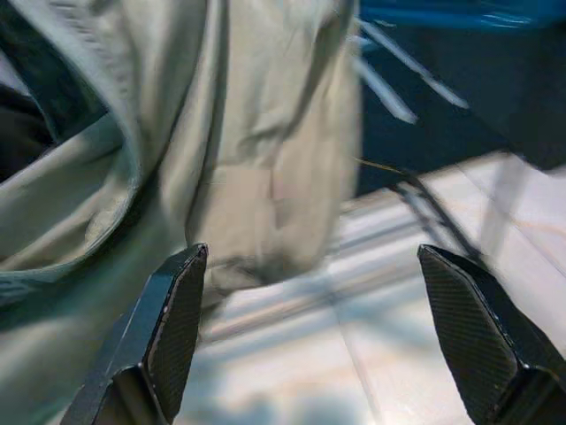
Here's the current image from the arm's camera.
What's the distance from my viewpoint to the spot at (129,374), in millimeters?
66 millimeters.
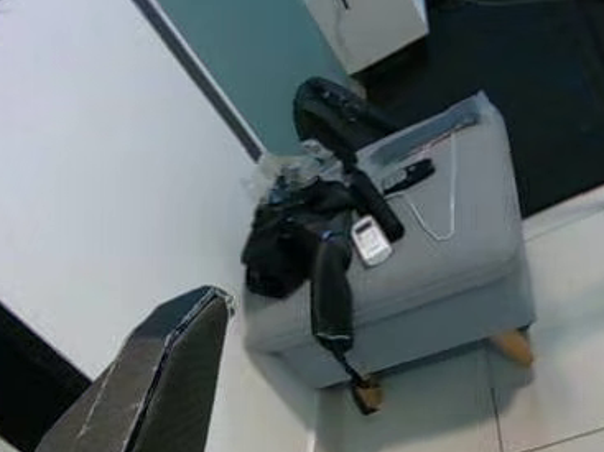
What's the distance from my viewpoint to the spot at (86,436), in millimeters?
77 millimeters.
